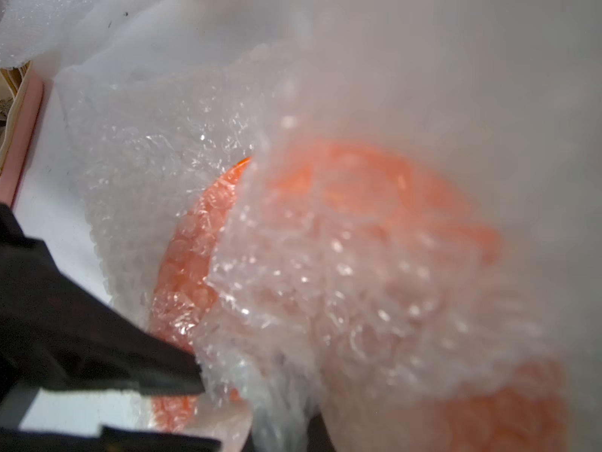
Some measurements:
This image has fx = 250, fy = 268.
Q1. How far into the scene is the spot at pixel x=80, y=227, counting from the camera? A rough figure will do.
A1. 18 cm

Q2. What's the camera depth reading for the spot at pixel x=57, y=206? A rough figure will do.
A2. 20 cm

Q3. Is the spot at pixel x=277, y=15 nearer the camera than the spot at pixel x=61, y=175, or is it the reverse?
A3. The spot at pixel x=277, y=15

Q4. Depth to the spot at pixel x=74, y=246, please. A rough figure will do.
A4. 18 cm

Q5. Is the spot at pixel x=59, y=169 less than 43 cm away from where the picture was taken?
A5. Yes

